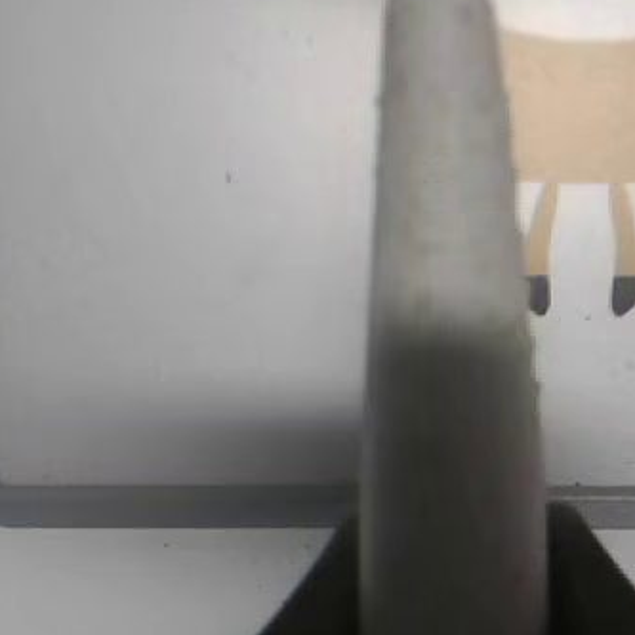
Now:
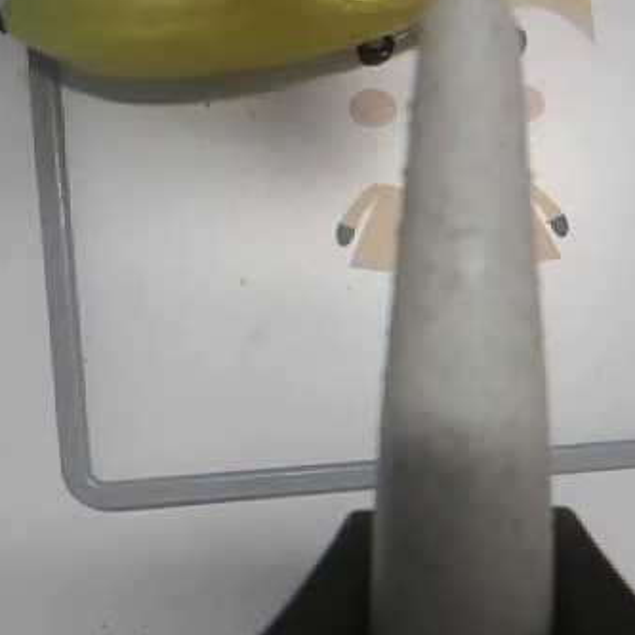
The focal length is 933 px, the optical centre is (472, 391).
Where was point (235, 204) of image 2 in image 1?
[216, 46]
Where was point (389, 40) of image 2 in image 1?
out of view
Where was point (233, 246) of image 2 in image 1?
[211, 117]
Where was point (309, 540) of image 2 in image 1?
hidden
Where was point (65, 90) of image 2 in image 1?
out of view
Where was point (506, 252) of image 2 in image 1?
moved
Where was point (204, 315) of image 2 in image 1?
[163, 230]
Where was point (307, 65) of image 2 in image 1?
out of view
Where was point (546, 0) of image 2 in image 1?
out of view
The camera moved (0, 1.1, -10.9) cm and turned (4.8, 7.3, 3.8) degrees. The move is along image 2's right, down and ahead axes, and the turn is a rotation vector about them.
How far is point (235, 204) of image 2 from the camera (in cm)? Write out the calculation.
In image 1: (216, 46)
Lens distortion: small
With the camera's turn undone = (216, 46) rotated by (-4.8, -7.3, -3.8) degrees = (71, 141)
Parallax in x = 71 - 235 = -164 px
Pixels from centre = 71 - 472 = -401 px
Depth = (focal length × move right - pixels from centre × move ahead) / parallax = (933 × 0 - (-401) × (-10.9)) / (-164) = (0 - 4370.9) / (-164) = -4370.9 / (-164) = 26.7 cm
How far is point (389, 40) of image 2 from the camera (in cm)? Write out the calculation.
In image 1: out of view, so can't triangulate
Depth by eye ≈ 26.8 cm
